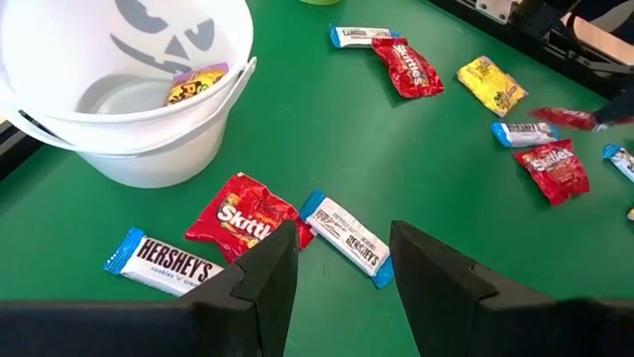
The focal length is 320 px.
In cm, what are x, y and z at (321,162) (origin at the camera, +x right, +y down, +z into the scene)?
(0.2, -1.8, 30.2)

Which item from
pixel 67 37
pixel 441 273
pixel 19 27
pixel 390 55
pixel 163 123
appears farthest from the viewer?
pixel 390 55

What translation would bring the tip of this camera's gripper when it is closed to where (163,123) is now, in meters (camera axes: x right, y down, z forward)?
(-0.091, -0.049, 0.057)

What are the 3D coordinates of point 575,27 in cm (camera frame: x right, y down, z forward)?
(42.0, -25.3, 52.1)

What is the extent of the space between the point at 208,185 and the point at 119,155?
92 millimetres

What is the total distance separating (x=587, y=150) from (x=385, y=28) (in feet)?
0.985

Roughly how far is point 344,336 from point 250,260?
0.641 feet

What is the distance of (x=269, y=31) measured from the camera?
36.1 cm

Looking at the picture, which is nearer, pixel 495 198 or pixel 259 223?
pixel 259 223

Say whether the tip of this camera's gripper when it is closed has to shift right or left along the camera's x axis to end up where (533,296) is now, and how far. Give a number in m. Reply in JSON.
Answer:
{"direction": "right", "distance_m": 0.031}

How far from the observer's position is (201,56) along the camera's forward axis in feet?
0.873

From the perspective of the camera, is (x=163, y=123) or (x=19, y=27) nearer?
(x=163, y=123)

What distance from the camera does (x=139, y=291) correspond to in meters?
0.222

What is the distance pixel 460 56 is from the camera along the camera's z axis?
42.5cm

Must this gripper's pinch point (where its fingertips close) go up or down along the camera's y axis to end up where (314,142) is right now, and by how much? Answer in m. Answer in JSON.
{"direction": "up", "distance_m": 0.057}

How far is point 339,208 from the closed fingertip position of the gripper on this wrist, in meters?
0.166

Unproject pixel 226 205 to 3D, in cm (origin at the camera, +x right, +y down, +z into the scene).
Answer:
(-7.4, 1.9, 25.4)

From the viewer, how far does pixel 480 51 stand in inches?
17.31

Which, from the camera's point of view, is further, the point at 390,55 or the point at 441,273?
the point at 390,55

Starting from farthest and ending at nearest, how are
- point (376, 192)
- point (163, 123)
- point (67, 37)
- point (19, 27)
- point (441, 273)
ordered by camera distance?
point (376, 192) → point (67, 37) → point (19, 27) → point (163, 123) → point (441, 273)

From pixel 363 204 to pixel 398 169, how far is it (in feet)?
0.191

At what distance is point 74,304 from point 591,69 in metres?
0.609

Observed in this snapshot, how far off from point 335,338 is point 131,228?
0.564ft

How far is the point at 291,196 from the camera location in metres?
0.280

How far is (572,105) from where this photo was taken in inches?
17.18

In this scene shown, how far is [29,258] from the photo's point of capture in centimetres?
21.5

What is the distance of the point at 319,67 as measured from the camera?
0.355 meters
